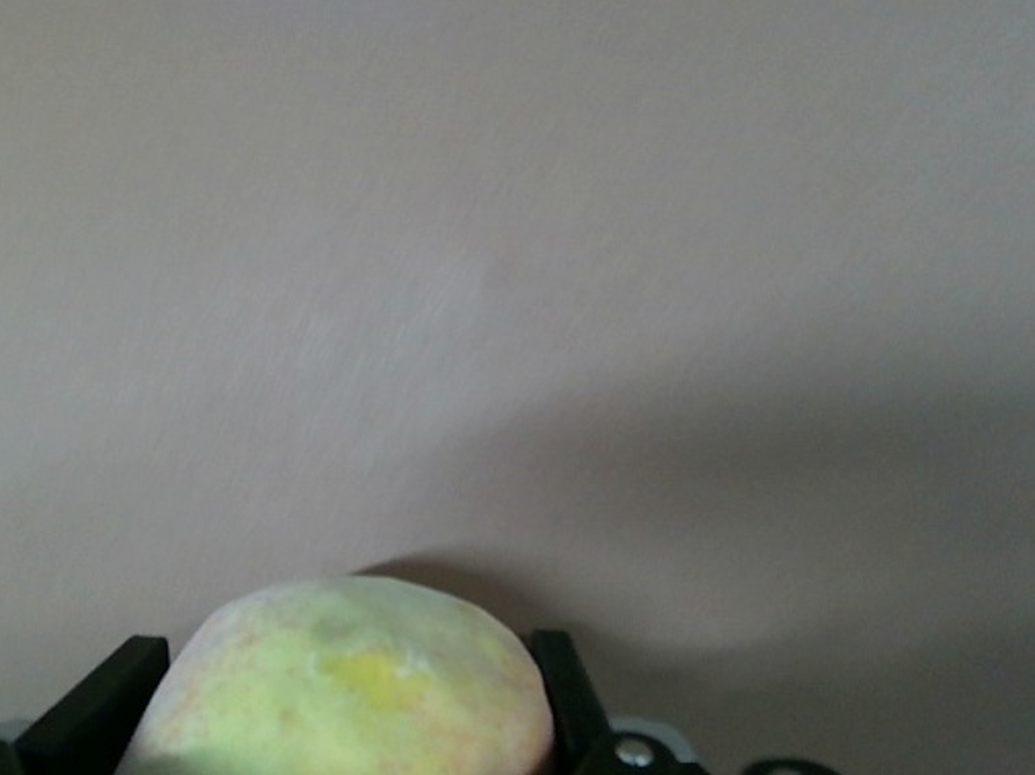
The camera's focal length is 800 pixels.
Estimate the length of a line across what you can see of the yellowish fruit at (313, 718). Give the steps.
Actual span ≈ 6.1 cm
Endpoints: (144, 718), (550, 718)
Span in pixels = 550 − 144 = 406 px
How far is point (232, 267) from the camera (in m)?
0.179
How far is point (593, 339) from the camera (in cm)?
15.9
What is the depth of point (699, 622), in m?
0.153
